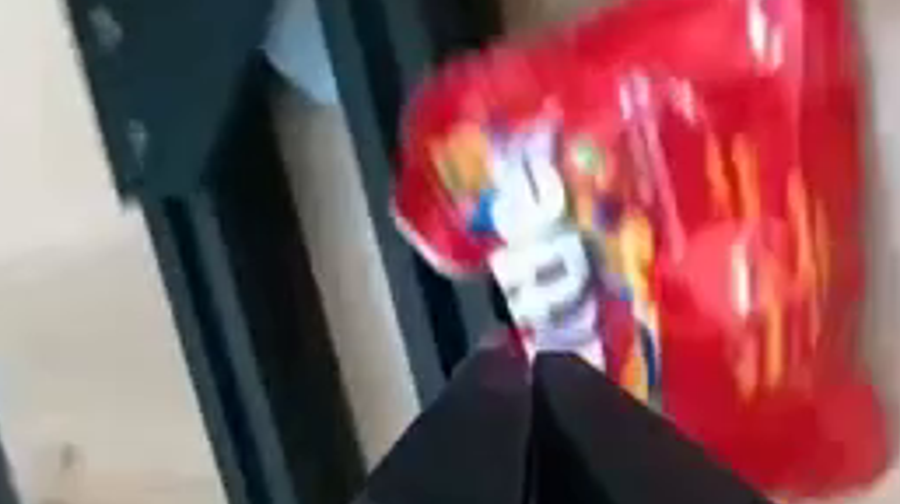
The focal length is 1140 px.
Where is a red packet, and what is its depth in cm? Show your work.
Position in the image: (628, 148)
Opposite edges: (418, 245), (861, 208)
Span in pixels = sqrt((861 - 418)**2 + (245 - 208)**2) = 445 px
Actual span ~ 5.7 cm
Distance from the camera = focal length * actual span / span in pixels = 1140 * 5.7 / 445 = 14.6 cm
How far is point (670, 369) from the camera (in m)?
0.140
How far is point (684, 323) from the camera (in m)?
0.139
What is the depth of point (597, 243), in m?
0.142
